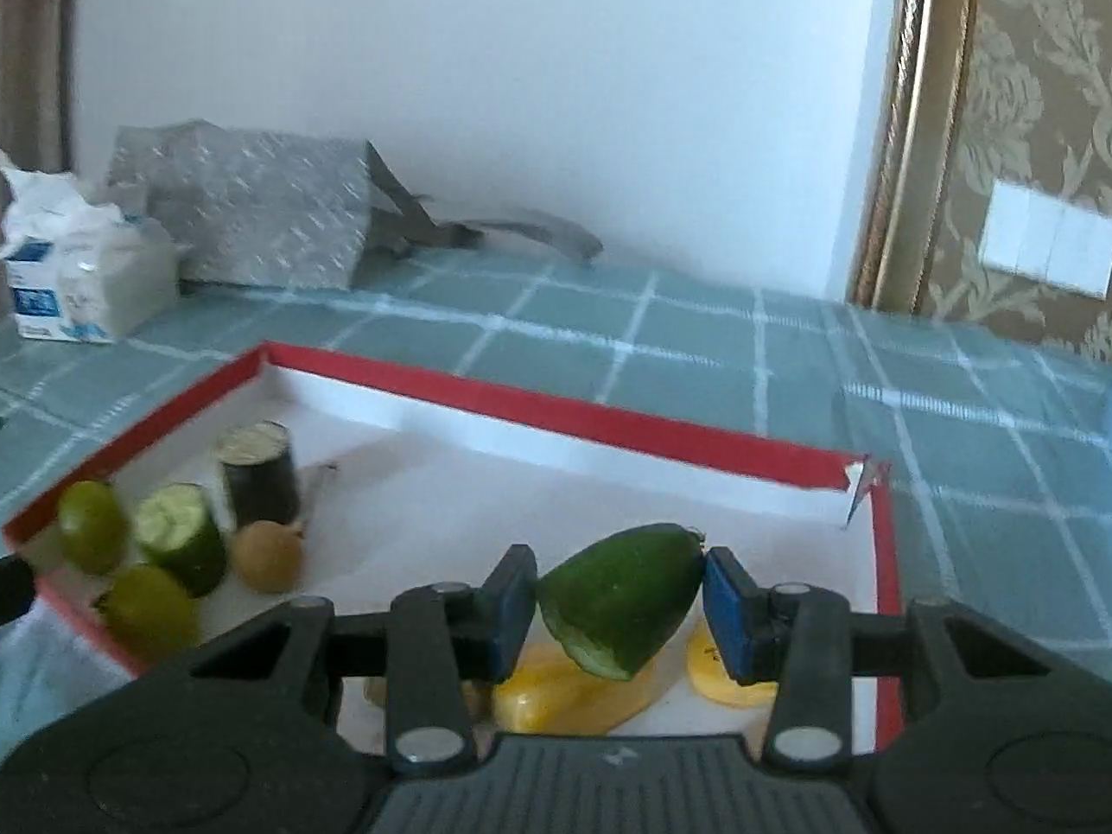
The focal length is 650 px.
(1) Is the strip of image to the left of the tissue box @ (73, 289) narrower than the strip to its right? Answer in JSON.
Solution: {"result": "yes"}
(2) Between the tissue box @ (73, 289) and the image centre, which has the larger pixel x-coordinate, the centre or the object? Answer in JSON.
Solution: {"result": "the centre"}
